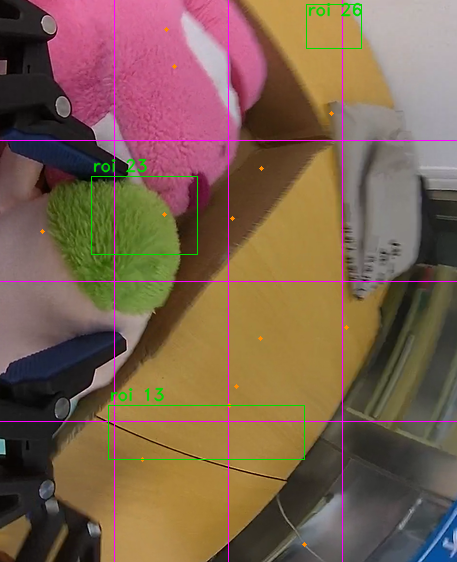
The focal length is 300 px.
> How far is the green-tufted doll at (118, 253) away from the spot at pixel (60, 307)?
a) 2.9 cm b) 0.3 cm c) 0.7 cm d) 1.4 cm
a
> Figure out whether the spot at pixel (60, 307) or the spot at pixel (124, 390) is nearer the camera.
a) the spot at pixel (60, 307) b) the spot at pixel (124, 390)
a
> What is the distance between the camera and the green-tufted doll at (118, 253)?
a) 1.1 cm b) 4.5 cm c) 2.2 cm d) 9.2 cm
d
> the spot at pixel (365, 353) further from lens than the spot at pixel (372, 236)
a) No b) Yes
b
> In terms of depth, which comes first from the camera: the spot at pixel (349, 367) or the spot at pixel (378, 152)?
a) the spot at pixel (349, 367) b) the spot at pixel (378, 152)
b
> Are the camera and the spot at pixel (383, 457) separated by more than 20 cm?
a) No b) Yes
b
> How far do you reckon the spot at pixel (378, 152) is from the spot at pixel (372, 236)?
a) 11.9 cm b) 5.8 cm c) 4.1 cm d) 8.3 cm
a
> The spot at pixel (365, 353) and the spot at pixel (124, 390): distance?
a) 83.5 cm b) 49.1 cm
b
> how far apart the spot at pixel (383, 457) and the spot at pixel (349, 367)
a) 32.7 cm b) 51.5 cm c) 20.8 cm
c
